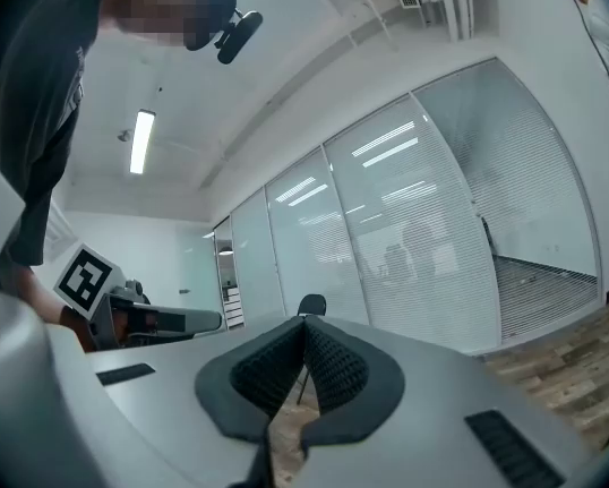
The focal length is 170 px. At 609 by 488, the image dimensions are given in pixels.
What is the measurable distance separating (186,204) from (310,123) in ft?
11.35

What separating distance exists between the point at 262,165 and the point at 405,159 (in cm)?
212.8

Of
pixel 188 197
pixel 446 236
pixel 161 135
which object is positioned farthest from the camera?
pixel 188 197

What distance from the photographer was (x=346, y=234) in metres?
1.67

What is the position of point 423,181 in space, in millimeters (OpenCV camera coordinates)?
(994, -505, 1194)

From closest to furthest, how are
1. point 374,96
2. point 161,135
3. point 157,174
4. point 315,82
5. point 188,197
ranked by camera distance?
point 374,96 → point 315,82 → point 161,135 → point 157,174 → point 188,197

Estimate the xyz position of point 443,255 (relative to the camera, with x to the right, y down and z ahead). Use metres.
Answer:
(1.080, 0.104, 1.123)

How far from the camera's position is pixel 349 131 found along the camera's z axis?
161.8cm

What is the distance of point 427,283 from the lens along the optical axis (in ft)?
3.95

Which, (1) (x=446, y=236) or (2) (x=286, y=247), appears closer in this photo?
(1) (x=446, y=236)

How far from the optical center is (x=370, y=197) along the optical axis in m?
1.51

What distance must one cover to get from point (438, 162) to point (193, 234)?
14.344 feet

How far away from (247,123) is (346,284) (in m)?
2.92

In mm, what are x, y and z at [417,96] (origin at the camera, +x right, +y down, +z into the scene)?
(1078, -1385, 1116)

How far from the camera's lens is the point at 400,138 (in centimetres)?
128.5

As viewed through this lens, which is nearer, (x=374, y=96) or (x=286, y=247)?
(x=374, y=96)

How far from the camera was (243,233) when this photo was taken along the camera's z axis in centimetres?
290.0

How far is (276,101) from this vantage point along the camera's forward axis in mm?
2231

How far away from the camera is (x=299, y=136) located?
6.759 ft

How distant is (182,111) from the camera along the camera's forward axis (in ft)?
6.12

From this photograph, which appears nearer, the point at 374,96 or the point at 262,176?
the point at 374,96

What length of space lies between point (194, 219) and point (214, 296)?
6.138ft

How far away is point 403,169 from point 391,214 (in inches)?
16.65
